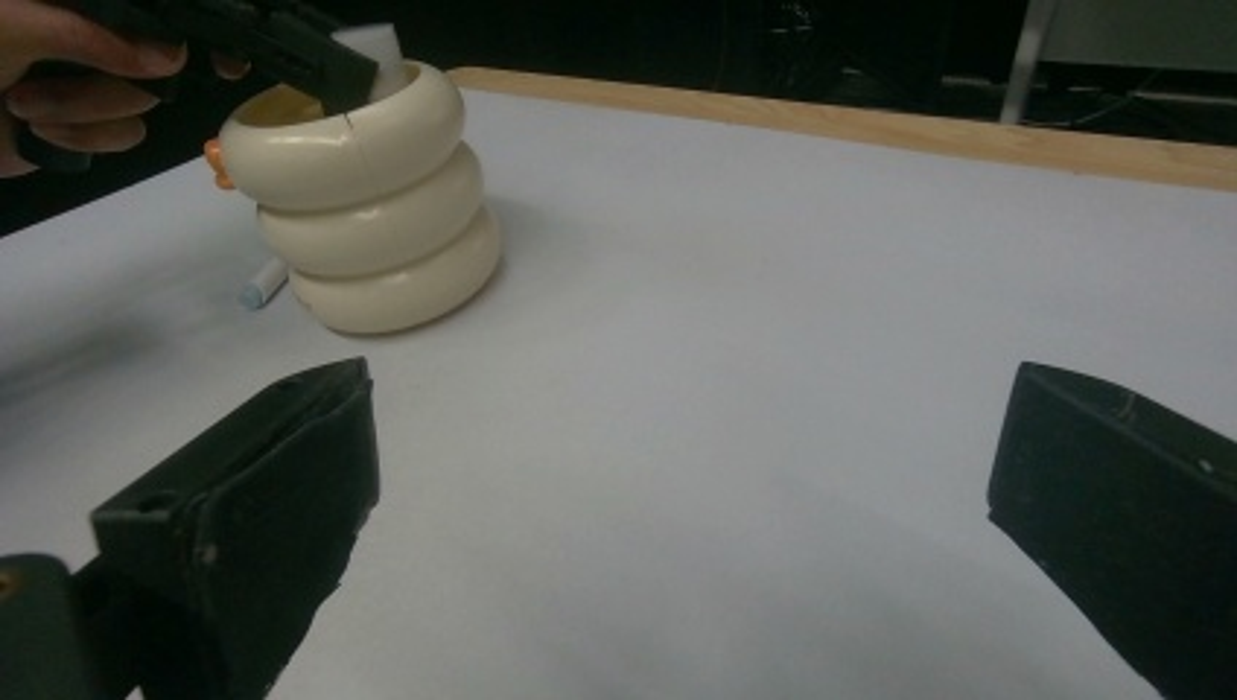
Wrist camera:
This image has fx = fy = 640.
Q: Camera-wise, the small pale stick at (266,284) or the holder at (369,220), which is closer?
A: The holder is the nearer one.
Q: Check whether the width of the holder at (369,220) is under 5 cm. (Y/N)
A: N
